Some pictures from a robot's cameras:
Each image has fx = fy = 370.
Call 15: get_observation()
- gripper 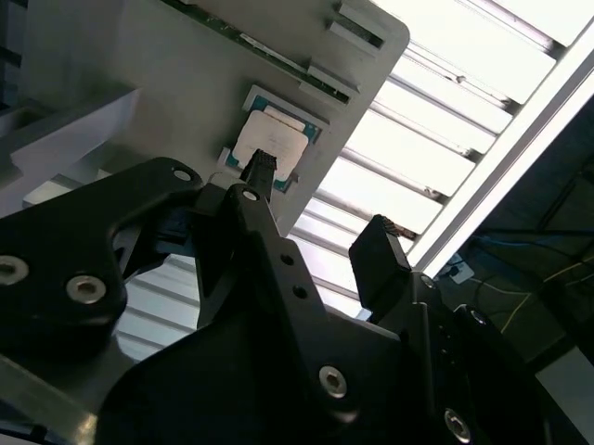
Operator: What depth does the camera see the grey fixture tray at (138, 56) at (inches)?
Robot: 9.3
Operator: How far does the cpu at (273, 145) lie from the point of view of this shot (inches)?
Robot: 9.8
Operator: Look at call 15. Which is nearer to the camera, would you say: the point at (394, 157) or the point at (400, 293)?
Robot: point at (400, 293)
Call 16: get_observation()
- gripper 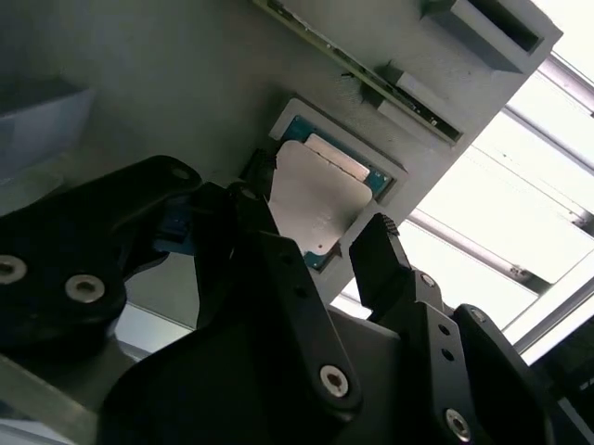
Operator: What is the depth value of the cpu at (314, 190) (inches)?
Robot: 5.9
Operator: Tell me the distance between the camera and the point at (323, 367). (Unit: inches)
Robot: 2.5
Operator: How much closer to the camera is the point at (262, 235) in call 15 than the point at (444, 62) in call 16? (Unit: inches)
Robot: 1.8
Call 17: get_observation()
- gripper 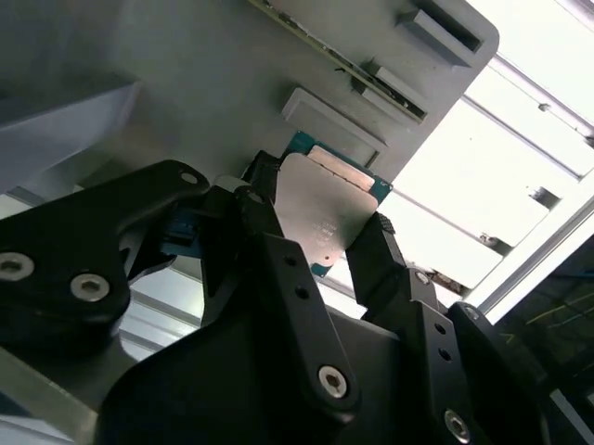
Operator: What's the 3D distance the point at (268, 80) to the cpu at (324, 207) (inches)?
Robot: 3.1
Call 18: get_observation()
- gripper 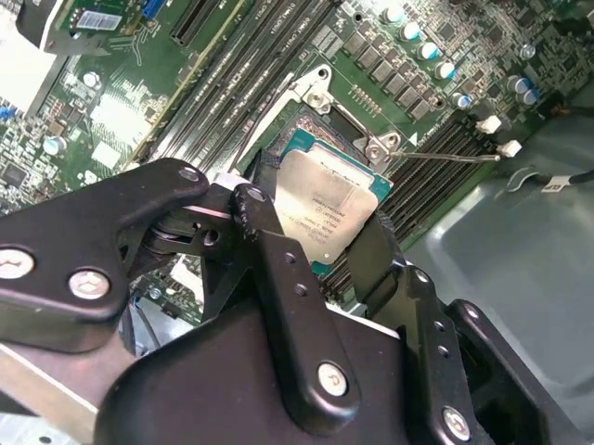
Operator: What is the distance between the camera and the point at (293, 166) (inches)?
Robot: 5.6
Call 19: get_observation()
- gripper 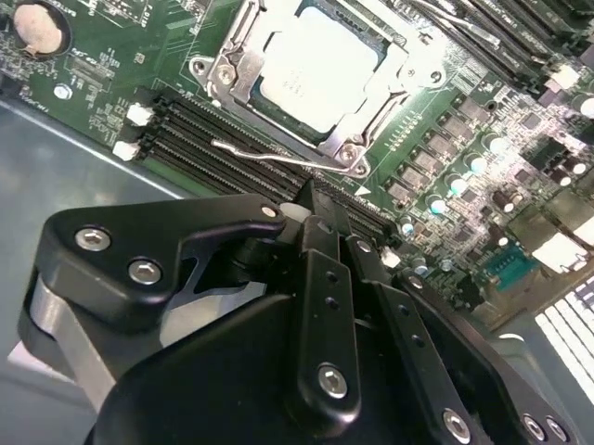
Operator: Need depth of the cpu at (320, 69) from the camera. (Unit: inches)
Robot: 6.4
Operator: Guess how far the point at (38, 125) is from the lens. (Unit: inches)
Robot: 7.2
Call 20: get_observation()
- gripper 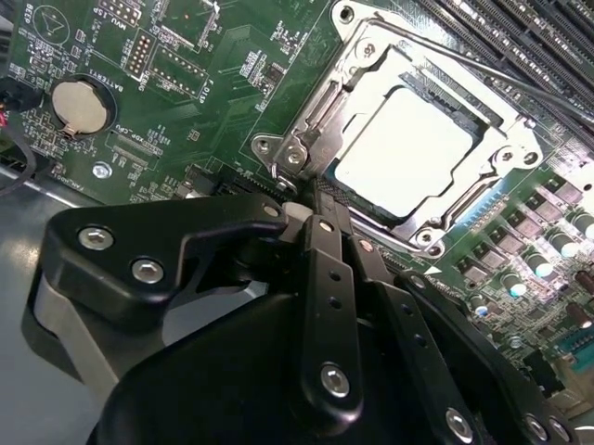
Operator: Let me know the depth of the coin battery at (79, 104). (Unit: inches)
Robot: 5.4
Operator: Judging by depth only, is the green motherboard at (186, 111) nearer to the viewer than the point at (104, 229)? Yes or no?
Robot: no
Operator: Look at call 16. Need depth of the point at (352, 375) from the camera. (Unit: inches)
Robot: 2.6
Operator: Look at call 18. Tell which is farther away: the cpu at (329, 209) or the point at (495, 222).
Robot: point at (495, 222)
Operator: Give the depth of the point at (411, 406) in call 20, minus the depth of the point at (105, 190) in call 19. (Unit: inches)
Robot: -4.9
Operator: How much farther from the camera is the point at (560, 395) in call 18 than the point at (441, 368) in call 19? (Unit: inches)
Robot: 1.9
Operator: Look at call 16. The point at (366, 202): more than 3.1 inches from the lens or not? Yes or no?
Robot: yes
